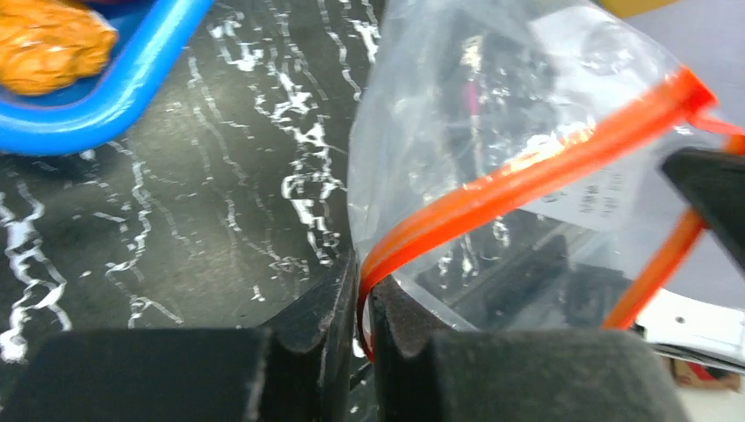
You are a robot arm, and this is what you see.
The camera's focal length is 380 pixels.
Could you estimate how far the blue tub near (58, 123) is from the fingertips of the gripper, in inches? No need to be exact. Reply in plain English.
Measured at the fingertips, my distance to the blue tub near (58, 123) is 5 in.

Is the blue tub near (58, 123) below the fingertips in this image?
No.

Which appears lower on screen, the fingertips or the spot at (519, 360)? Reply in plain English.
In the photo, the spot at (519, 360) appears lower than the fingertips.

